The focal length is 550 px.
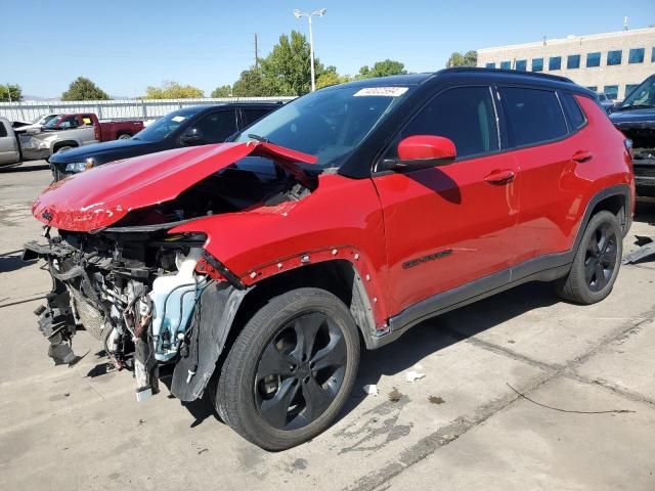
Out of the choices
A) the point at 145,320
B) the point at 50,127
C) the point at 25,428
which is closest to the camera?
the point at 145,320

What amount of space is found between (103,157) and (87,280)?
546 centimetres

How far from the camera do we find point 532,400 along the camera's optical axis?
3.24m

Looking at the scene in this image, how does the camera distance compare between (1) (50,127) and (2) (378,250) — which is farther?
(1) (50,127)

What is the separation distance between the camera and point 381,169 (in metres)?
3.01

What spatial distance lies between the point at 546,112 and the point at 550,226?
2.82 feet

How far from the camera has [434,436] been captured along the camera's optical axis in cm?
292

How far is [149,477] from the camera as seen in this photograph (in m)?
2.68

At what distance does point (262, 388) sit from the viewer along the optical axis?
2.81m

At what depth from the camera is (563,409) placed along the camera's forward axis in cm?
314

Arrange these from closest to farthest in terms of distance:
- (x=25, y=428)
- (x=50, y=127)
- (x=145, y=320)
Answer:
(x=145, y=320), (x=25, y=428), (x=50, y=127)

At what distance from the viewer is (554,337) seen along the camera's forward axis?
412cm

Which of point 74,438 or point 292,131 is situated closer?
point 74,438

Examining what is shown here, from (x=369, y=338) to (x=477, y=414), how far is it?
760 mm

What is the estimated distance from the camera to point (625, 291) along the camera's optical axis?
5070 millimetres

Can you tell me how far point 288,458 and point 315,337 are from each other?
2.05 ft

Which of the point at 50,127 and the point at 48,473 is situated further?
the point at 50,127

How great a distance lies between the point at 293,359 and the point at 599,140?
3165mm

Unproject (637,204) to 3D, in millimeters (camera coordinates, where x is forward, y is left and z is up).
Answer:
(8750, -4903, 656)

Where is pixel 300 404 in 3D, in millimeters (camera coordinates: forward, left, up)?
(2938, 144, -846)

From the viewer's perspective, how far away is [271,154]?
2.73m

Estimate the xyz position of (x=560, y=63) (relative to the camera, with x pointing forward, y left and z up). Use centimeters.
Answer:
(6444, -2715, 2118)

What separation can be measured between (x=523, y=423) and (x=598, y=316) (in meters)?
1.91
